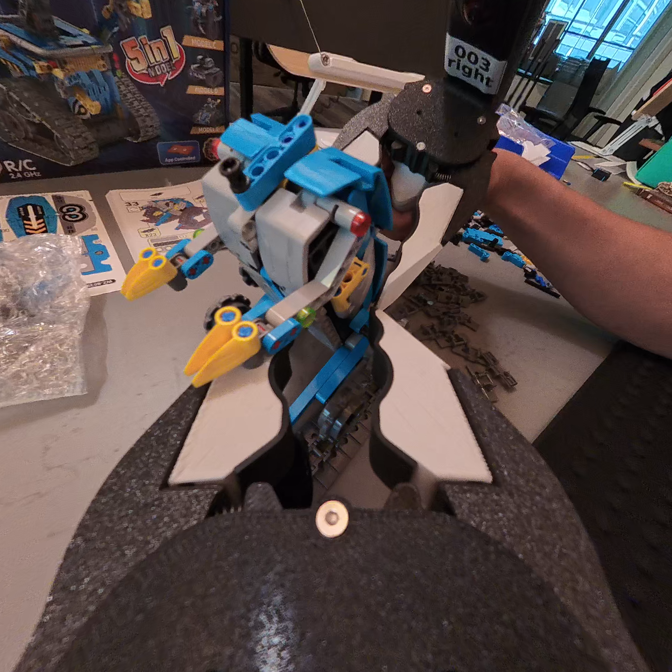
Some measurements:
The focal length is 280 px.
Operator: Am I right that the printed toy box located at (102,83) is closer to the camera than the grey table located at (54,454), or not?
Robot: No.
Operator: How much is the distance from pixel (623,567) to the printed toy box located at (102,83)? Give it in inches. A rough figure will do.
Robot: 22 in.
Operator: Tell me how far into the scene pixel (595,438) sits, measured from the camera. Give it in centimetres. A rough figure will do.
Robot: 22 cm.
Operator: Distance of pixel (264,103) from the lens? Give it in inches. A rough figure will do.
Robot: 102 in.
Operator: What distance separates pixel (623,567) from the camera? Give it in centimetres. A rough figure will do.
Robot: 16 cm.
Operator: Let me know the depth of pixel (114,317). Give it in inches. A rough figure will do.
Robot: 9 in.
